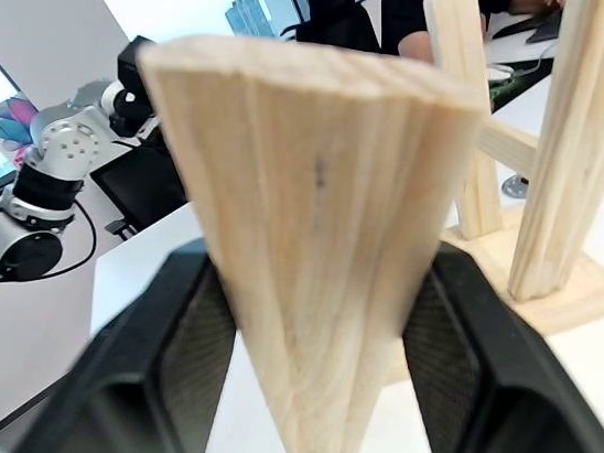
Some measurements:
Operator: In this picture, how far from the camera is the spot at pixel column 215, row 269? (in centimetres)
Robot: 6.9 centimetres
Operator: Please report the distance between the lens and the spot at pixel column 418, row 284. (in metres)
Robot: 0.069 metres
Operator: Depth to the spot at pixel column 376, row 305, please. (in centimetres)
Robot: 7.1 centimetres
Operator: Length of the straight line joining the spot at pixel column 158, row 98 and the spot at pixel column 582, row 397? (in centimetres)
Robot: 8.1 centimetres
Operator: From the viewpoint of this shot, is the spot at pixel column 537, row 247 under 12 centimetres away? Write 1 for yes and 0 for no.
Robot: 0
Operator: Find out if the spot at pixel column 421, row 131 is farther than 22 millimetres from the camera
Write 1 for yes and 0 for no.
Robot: 1
